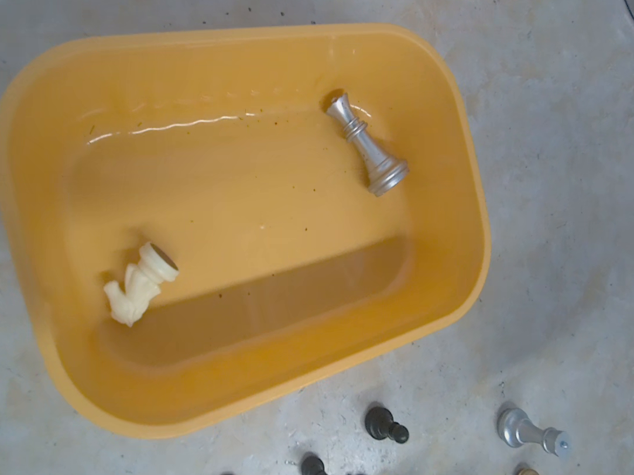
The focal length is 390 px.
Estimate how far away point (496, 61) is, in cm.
33.6
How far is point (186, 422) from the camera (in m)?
0.170
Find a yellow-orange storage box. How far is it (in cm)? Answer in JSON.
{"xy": [6, 184], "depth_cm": 15.3}
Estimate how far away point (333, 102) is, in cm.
26.2
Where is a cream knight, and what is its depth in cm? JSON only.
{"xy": [139, 282], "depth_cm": 21.0}
